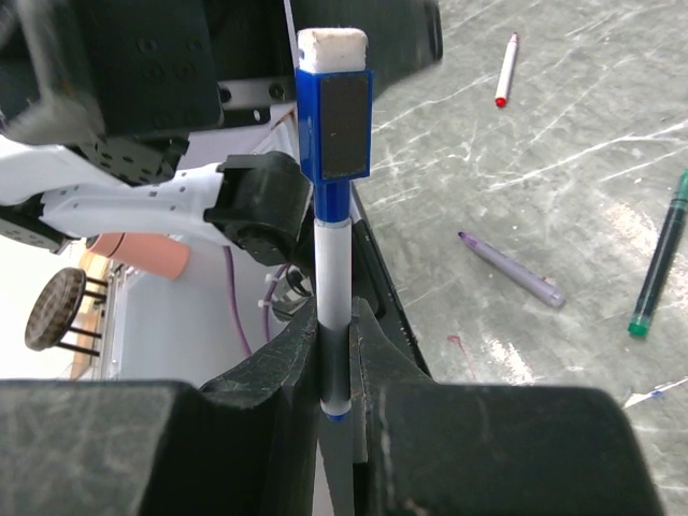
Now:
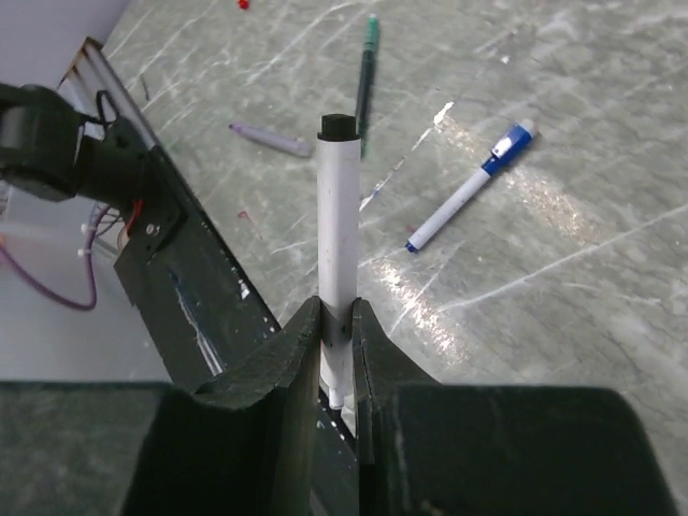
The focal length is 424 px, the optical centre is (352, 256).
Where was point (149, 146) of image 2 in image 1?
[355, 219]
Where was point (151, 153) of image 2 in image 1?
[355, 226]
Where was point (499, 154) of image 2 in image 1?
out of view
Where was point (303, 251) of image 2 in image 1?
hidden
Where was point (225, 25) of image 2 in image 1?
[471, 117]
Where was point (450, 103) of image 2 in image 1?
out of view
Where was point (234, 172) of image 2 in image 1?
[453, 286]
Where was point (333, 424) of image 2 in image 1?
out of view
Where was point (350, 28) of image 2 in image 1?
[649, 169]
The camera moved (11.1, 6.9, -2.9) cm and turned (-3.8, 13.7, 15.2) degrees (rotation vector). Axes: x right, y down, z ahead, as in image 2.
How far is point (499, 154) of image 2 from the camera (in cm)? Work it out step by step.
In image 1: out of view, so can't triangulate
Estimated depth ≈ 26.2 cm
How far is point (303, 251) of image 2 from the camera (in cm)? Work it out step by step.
In image 1: hidden, so can't triangulate
Estimated depth ≈ 34.1 cm
